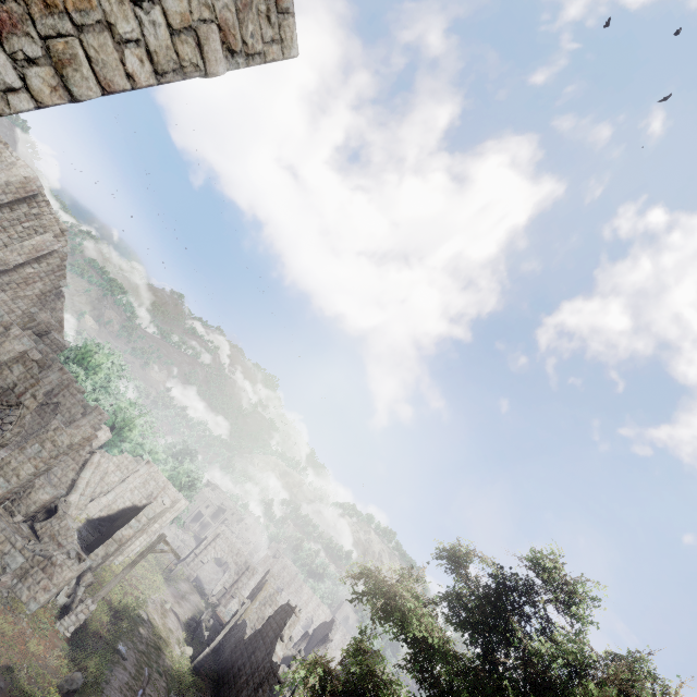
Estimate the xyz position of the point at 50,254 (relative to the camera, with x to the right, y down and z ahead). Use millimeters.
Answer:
(-22556, -7134, 26391)

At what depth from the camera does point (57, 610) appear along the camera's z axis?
617 inches

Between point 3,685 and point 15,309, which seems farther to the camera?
point 15,309

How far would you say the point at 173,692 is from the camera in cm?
1861

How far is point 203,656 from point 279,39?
108 feet

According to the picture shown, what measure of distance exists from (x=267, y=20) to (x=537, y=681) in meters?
15.9

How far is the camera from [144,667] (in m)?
18.1

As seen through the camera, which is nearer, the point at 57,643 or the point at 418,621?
the point at 418,621

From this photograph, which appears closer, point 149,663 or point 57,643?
point 57,643

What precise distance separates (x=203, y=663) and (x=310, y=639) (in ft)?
78.0

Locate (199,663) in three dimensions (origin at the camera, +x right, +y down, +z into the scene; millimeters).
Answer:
(-10098, 21416, 23672)

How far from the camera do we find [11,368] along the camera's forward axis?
17.1 metres

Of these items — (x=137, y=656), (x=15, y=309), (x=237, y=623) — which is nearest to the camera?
(x=137, y=656)

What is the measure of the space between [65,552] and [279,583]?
67.7 meters

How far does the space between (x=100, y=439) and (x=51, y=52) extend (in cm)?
3787

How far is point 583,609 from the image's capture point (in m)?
10.2

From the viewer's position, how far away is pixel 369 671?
382 inches

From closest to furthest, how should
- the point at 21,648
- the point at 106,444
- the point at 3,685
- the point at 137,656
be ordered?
1. the point at 3,685
2. the point at 21,648
3. the point at 137,656
4. the point at 106,444

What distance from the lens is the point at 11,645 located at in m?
11.9

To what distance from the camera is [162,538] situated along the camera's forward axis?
17.3 m

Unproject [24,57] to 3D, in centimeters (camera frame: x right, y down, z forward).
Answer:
(-310, -279, 334)

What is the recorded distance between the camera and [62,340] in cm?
3506

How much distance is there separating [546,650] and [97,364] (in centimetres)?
5185
